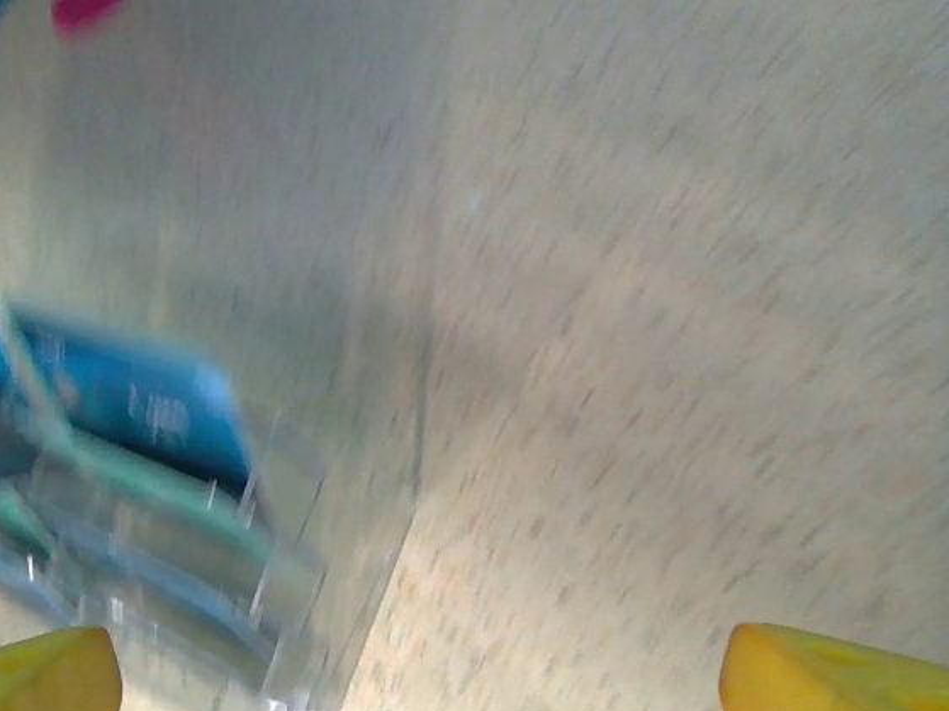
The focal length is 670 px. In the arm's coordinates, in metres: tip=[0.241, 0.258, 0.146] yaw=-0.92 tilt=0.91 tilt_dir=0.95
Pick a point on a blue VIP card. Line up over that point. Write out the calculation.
Blue VIP card: at (158, 403)
Going straight down, the gripper lands at: (567, 676)
Error right in the image ≈ -0.084 m
Error up in the image ≈ 0.066 m
Image right, in the arm's axes = (cos(yaw), sin(yaw)) = (cos(-0.92), sin(-0.92)) = (0.606, -0.796)
Image up, in the arm's axes = (-sin(yaw), cos(yaw)) = (0.796, 0.606)
Move = error right * image right + error up * image up = -0.084 * (0.606, -0.796) + 0.066 * (0.796, 0.606) = (0.002, 0.107) m
New position = tip + move = (0.241, 0.258) + (0.002, 0.107) = (0.243, 0.365) m
Length of the move = sqrt(0.002^2 + 0.107^2) = 0.107 m
Lined up to begin with (within 0.02 m)? 0.107 >= 0.02, so no
